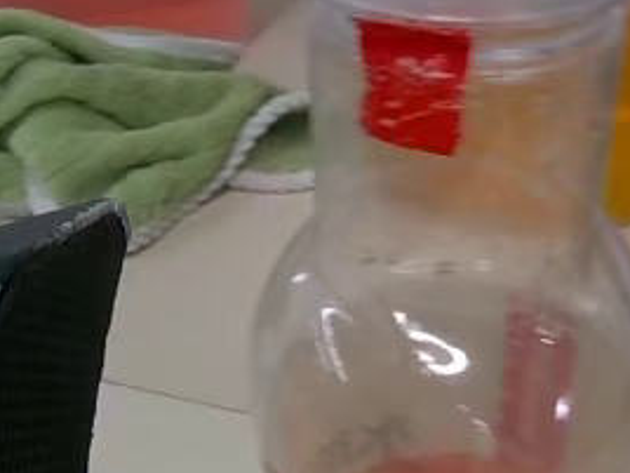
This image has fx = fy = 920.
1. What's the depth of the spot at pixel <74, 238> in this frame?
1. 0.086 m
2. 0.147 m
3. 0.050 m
1
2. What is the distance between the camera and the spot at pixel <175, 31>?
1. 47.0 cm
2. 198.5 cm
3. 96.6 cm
1
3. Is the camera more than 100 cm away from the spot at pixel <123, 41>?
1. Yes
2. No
2
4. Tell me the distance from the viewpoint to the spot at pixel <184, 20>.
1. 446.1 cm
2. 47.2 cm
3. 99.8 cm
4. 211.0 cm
2
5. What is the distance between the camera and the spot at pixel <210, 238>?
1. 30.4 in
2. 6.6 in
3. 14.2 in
3
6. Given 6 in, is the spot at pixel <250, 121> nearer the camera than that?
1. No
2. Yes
1
